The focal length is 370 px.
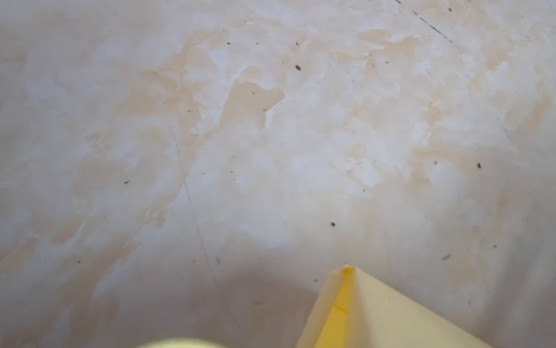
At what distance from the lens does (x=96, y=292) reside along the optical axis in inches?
6.97

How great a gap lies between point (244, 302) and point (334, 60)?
15.9 centimetres

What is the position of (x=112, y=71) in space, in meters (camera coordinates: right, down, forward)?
(-0.088, -0.053, 0.230)

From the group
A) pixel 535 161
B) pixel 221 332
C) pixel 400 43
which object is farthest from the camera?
pixel 400 43

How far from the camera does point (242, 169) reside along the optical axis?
0.21m

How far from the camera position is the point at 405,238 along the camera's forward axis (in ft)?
0.65

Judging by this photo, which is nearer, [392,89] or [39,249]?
[39,249]

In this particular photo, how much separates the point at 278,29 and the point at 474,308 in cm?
20.6

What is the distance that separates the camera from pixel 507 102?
25.7cm

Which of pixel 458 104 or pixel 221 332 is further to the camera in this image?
pixel 458 104

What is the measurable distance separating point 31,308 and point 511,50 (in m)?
0.35

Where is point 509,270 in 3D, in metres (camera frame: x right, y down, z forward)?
(0.133, 0.053, 0.195)

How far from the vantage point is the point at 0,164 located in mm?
200

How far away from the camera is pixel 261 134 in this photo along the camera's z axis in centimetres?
22.1

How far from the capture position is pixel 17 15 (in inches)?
9.49

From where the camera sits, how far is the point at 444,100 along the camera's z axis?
250 mm

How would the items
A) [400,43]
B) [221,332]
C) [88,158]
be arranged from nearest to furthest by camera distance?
[221,332]
[88,158]
[400,43]

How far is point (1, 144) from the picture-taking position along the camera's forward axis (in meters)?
0.20

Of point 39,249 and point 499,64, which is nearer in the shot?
point 39,249

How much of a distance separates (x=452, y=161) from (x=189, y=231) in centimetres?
16.1

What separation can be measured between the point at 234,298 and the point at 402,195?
0.343 feet

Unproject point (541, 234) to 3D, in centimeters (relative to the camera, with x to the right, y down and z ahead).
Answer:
(16.5, 3.6, 20.7)

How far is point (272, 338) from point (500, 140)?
0.19m
